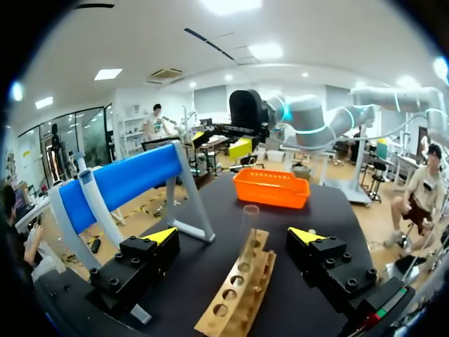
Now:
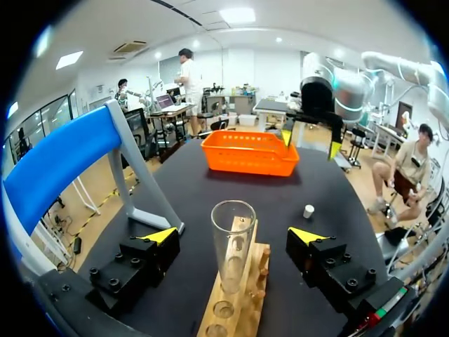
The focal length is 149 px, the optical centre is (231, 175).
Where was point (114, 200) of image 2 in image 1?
[141, 215]
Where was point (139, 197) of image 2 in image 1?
[179, 213]
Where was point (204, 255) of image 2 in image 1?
[227, 258]
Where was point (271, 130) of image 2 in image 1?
[297, 167]
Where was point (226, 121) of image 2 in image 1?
[255, 156]
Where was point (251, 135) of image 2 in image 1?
[273, 174]
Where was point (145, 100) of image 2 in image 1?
[180, 127]
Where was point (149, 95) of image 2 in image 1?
[183, 123]
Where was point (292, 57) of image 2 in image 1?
[318, 91]
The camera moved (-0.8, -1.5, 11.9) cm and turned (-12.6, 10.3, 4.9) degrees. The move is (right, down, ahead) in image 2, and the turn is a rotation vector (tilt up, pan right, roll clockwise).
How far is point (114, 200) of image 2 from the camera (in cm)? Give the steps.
Same point in image 1: (141, 215)
Lens distortion: too large to triangulate
Estimated depth ≈ 141.8 cm
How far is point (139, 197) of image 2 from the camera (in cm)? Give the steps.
Same point in image 1: (179, 213)
Lens distortion: too large to triangulate
Estimated depth ≈ 37.1 cm
